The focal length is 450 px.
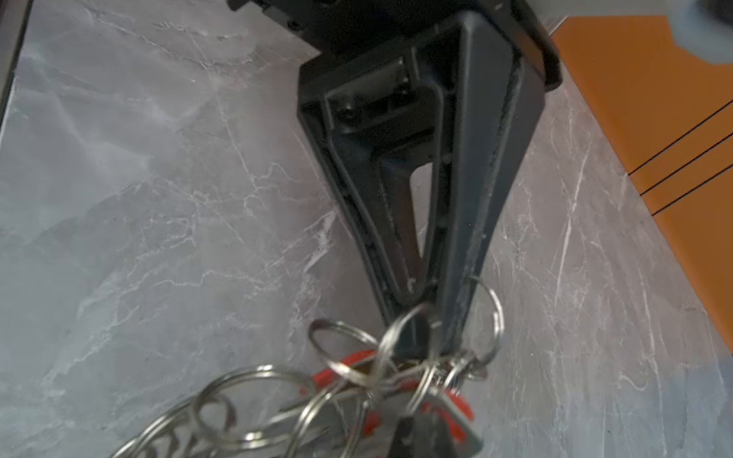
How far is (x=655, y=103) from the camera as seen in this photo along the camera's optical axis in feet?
2.125

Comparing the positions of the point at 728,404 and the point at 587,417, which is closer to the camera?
the point at 587,417

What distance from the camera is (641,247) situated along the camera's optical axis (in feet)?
1.779

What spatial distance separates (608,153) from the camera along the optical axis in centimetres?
64.8

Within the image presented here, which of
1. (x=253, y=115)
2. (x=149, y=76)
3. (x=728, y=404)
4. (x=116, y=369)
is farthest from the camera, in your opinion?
(x=728, y=404)

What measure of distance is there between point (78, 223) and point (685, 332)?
578 mm

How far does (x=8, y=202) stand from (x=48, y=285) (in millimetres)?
42

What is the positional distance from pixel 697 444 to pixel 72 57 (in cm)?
56.0

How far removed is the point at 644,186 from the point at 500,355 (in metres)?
0.502

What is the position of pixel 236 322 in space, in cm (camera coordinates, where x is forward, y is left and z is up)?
(24.6, 6.5, -4.3)

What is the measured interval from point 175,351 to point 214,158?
111mm

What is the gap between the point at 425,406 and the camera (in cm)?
10.6

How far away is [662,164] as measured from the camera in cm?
63.9

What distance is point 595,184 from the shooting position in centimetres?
56.4

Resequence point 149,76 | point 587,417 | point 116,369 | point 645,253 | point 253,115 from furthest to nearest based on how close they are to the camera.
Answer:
point 645,253
point 587,417
point 253,115
point 149,76
point 116,369

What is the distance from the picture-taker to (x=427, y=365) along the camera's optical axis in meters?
0.109

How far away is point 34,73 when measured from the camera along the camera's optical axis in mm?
256

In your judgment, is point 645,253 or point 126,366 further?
point 645,253

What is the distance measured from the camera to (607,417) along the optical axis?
0.352m

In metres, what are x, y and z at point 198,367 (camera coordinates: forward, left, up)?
(0.228, 0.076, -0.059)

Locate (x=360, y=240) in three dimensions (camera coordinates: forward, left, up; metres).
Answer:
(0.130, 0.001, -0.002)

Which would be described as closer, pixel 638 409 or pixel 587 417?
pixel 587 417

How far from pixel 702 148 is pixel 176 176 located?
26.88 inches
